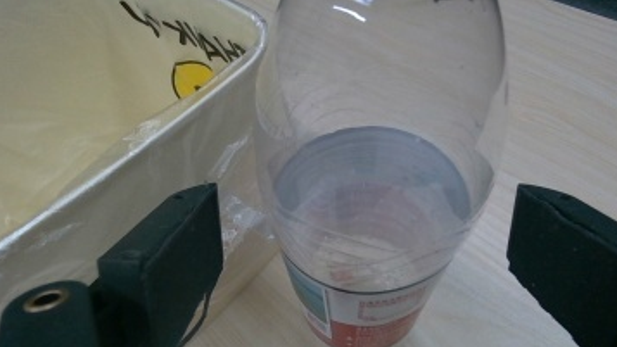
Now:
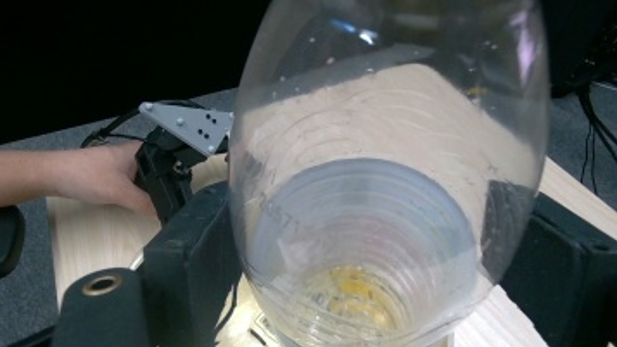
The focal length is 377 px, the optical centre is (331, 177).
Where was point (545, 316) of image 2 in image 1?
on the gripper
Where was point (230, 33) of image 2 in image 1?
out of view
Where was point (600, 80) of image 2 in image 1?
out of view
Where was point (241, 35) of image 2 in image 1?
out of view
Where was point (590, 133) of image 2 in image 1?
hidden
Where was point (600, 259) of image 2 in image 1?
on the gripper
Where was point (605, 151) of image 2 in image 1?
hidden
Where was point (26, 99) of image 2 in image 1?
out of view
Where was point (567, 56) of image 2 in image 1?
out of view
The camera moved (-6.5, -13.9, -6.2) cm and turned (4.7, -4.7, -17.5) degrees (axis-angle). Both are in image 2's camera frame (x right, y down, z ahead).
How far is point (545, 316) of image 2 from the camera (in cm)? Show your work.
In image 1: it moves with the camera, so can't triangulate
Depth by eye ≈ 7.9 cm
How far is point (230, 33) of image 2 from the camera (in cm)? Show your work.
In image 1: out of view, so can't triangulate
Depth by eye ≈ 62.6 cm
